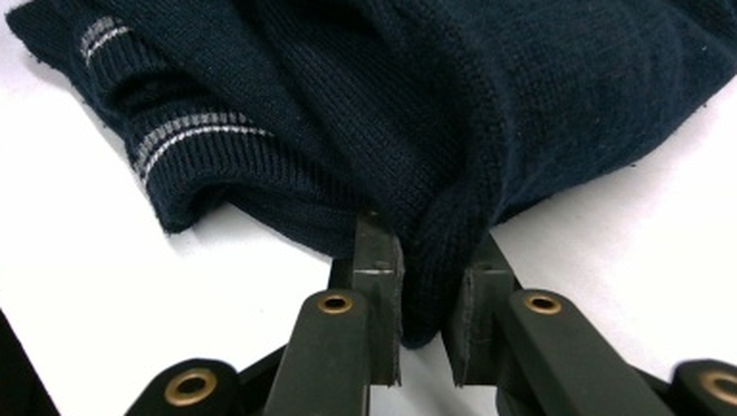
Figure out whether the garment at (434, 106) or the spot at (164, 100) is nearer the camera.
garment at (434, 106)
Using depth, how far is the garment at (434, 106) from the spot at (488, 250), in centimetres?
3.1
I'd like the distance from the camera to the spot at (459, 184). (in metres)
0.080
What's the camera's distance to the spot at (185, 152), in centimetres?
11.4
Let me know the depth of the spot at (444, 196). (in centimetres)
8.1
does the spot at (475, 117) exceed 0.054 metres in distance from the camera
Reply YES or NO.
YES.
